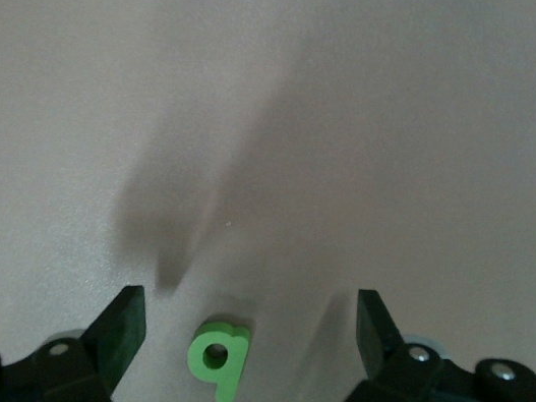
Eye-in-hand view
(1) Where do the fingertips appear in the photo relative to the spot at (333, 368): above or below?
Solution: The fingertips appear above the spot at (333, 368) in the photo.
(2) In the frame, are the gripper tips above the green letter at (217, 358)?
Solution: Yes.
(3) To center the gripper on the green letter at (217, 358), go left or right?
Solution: Left, I think.
